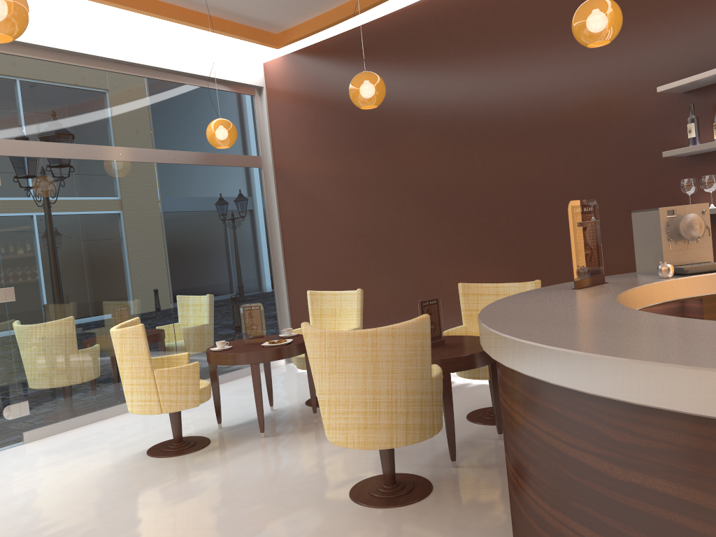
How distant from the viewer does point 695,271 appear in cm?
299

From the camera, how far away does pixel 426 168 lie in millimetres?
6394

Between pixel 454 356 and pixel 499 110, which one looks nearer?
pixel 454 356

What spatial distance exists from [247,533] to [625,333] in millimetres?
2312

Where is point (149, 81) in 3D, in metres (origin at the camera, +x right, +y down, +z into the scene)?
(-2.21, -1.98, 6.56)

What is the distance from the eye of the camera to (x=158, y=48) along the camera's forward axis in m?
6.57

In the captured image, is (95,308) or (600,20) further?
(95,308)

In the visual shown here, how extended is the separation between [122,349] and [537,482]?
3432mm

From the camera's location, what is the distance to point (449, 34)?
6046mm

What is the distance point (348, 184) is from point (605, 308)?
202 inches

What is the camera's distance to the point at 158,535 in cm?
326

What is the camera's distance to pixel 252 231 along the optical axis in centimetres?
758

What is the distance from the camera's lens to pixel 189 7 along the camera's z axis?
6.32 m

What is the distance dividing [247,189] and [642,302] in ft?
18.3

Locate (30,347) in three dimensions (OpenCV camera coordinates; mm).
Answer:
(-2879, 691, 5450)

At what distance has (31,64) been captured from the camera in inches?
221

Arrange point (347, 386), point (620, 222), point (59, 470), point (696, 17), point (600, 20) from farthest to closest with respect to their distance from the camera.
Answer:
point (620, 222), point (59, 470), point (696, 17), point (600, 20), point (347, 386)

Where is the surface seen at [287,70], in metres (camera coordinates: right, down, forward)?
(-0.85, -2.41, 7.52)

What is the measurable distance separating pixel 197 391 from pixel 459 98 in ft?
12.0

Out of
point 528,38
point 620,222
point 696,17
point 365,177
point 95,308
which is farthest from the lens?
point 365,177

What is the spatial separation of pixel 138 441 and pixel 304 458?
1665mm

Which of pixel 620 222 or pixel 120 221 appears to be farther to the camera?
pixel 120 221

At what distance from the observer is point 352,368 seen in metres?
3.16
